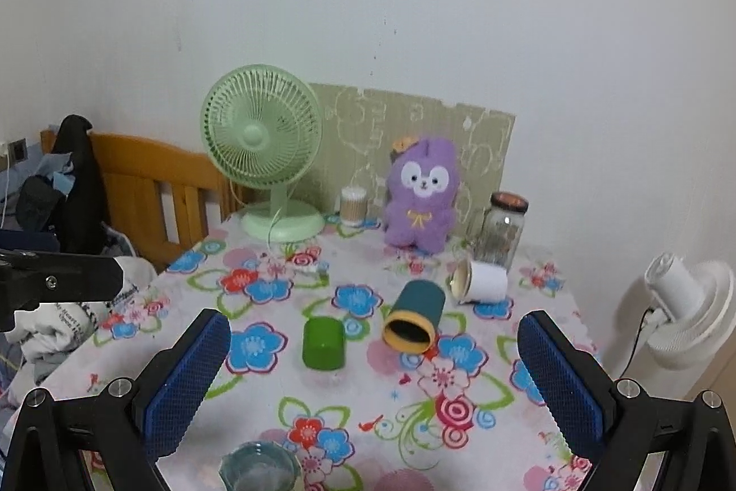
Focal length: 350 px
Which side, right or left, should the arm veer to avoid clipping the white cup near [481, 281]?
left
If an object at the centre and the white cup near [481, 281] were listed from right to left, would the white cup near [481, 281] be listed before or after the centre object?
before
